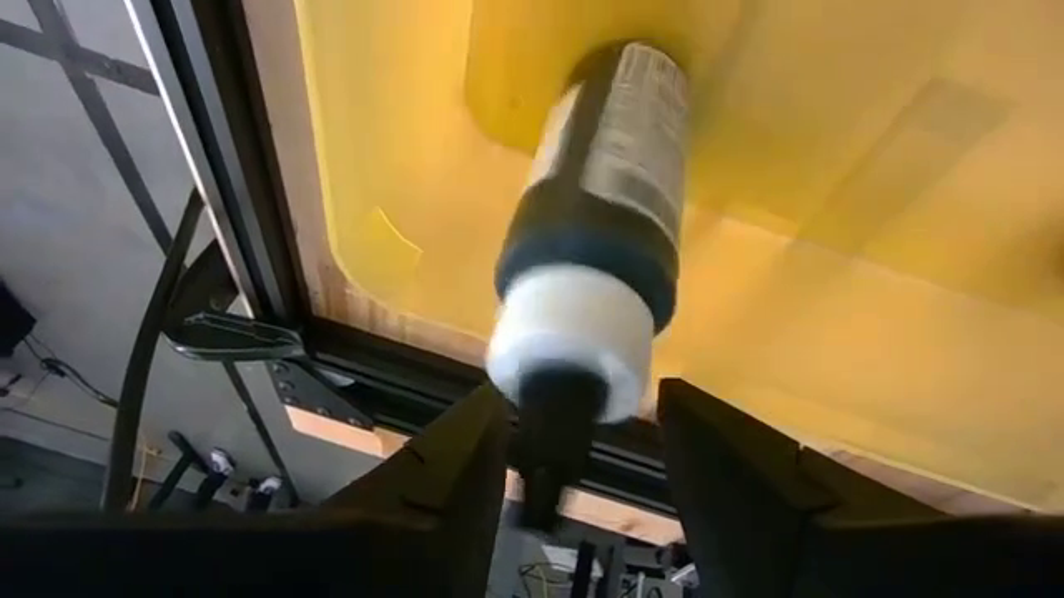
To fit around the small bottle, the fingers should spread 31 mm.
